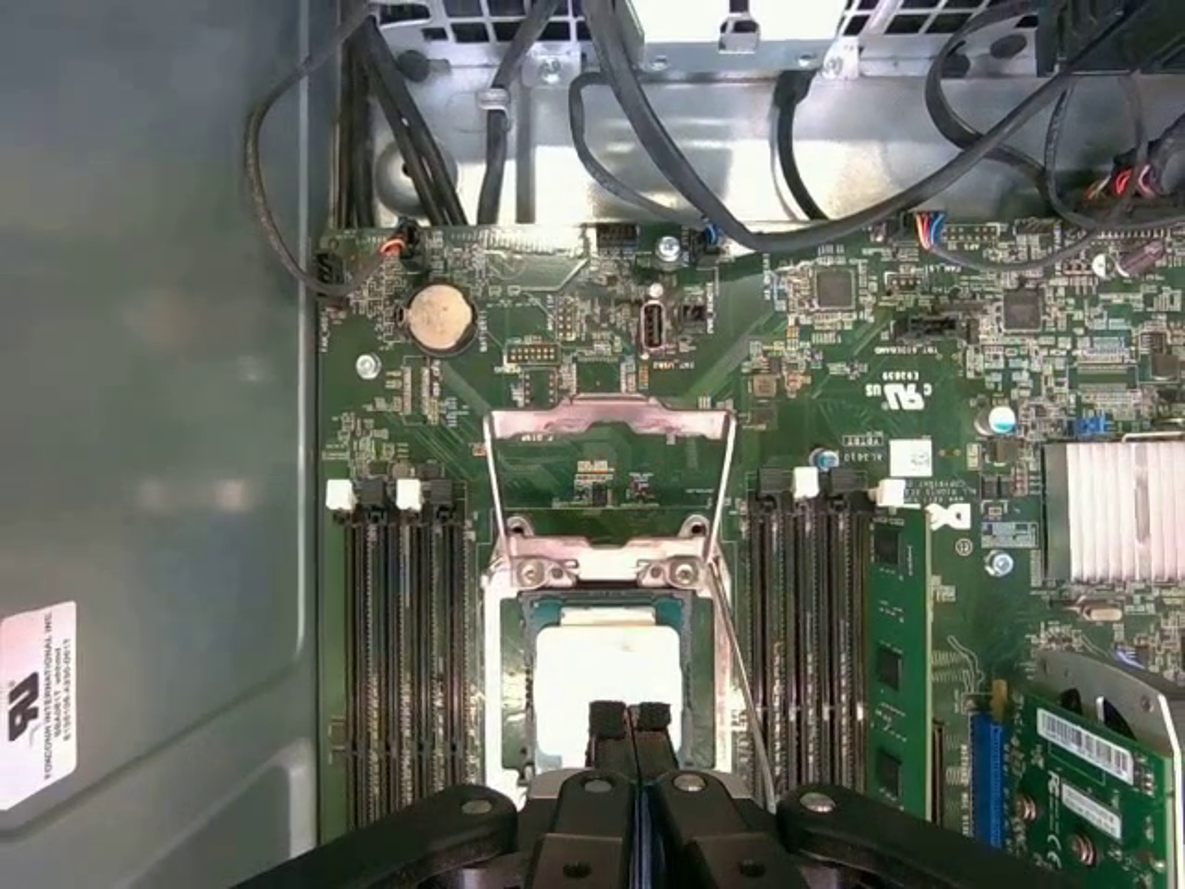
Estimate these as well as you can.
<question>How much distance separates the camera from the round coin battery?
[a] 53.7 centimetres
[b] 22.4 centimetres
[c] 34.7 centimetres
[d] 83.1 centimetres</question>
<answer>[b] 22.4 centimetres</answer>
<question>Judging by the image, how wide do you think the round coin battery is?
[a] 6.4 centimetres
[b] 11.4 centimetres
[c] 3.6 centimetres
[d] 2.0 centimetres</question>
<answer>[d] 2.0 centimetres</answer>
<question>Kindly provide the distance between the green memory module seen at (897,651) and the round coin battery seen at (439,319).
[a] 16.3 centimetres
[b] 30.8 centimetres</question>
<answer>[a] 16.3 centimetres</answer>
